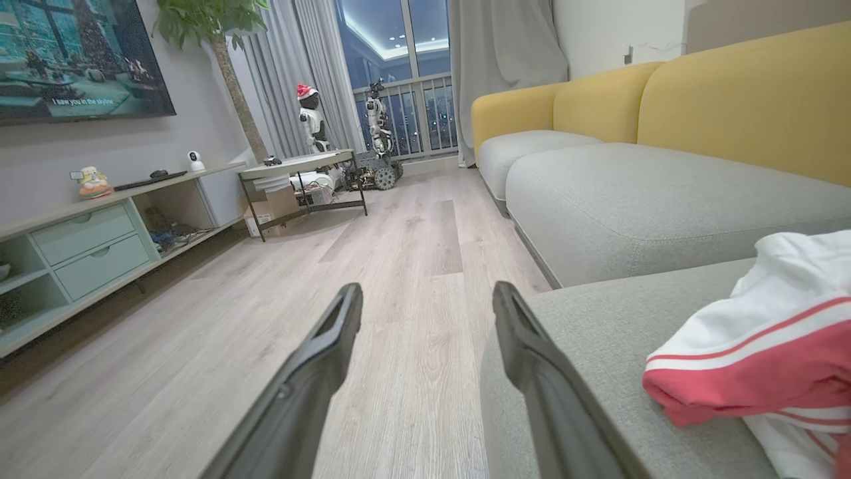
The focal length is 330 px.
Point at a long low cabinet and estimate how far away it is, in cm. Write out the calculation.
Position in the image: (86, 246)
Opposite edges: (87, 201), (133, 280)
Size in pixels = sqrt((133 - 87)^2 + (280 - 201)^2) = 91 px
Physical size: about 36.6 cm
Depth = focal length * physical size / size in pixels = 330 * 36.6 / 91 = 132.7 cm
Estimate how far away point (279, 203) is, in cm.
222.6
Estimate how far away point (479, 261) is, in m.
1.37
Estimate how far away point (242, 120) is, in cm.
256.1
